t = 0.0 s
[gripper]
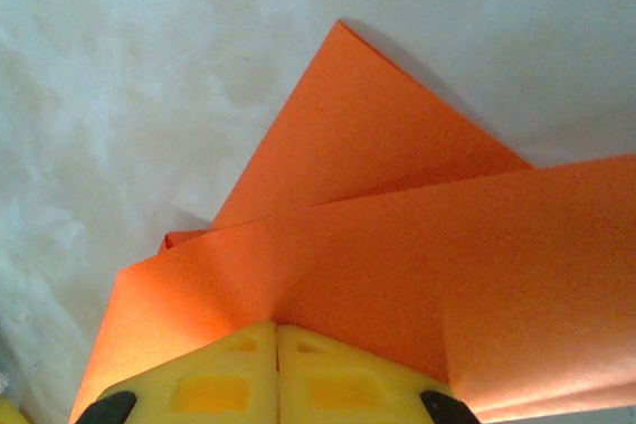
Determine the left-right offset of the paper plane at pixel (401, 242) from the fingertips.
right: 0.7 inches
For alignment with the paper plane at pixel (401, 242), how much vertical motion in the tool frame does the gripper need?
up: 1.3 inches
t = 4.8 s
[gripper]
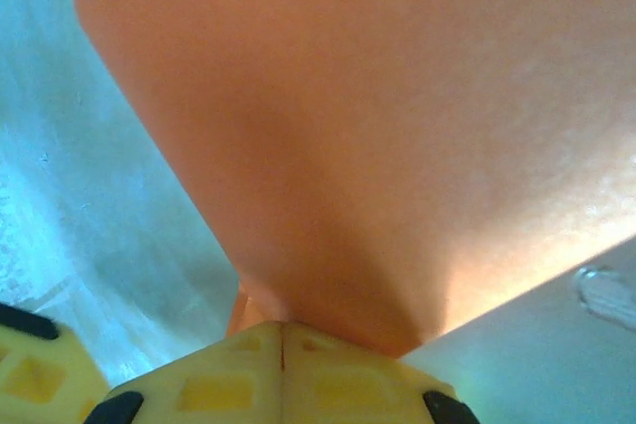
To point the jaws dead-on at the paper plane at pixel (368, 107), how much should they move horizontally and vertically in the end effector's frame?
right: 0.5 inches; up: 2.1 inches
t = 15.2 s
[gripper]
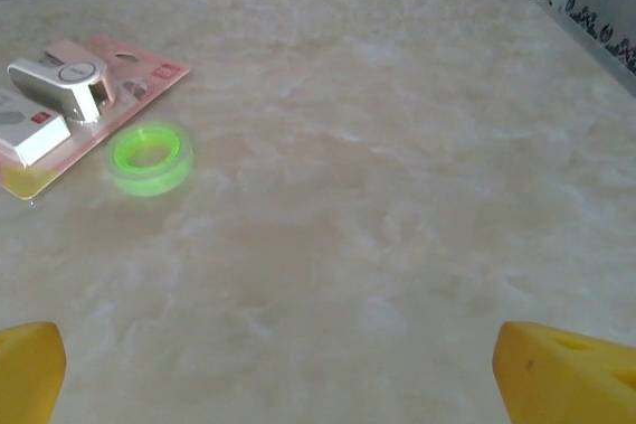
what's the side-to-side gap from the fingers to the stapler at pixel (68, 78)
left: 4.7 inches
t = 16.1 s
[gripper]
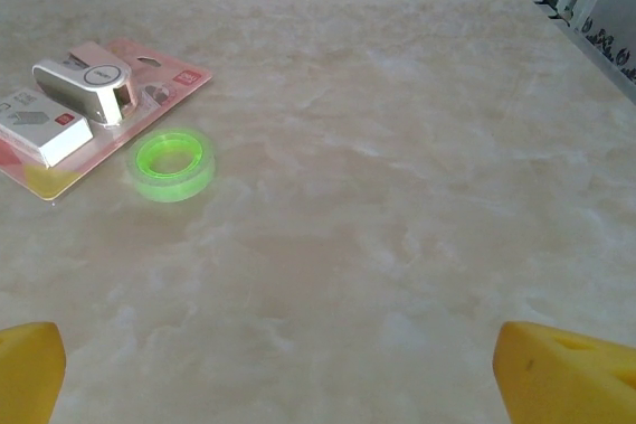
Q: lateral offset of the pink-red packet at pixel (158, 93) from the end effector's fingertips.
left: 3.1 inches
